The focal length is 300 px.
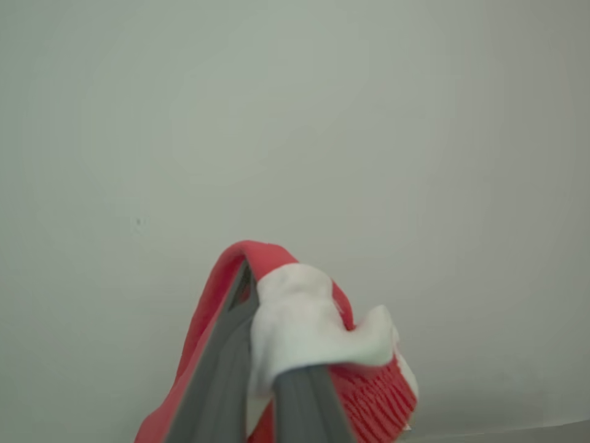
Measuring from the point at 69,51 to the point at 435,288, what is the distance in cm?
68.6

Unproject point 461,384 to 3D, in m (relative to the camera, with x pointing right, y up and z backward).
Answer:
(0.338, -0.331, -0.607)

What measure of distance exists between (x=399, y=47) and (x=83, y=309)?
2.177 feet

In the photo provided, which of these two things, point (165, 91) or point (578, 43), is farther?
point (578, 43)

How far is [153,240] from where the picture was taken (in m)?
0.475

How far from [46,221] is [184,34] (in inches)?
14.00

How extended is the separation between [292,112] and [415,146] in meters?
0.201

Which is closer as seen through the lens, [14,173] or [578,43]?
[14,173]

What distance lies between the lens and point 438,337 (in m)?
0.573

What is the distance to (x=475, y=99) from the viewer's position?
0.496m

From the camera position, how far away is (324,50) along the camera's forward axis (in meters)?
0.452

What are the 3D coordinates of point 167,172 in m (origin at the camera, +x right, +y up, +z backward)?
(-0.199, 0.076, -0.456)

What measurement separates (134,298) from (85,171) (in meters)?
0.224

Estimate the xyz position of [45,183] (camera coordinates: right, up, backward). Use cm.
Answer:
(-38.7, 6.1, -42.9)

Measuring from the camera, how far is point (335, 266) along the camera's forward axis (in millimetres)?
521

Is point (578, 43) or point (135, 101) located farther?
point (578, 43)

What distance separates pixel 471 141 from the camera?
506 millimetres

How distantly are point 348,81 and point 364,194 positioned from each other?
6.72 inches

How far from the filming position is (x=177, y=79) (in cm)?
42.9

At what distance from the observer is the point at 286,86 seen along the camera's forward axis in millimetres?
455

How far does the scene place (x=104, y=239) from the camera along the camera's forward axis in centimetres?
46.3
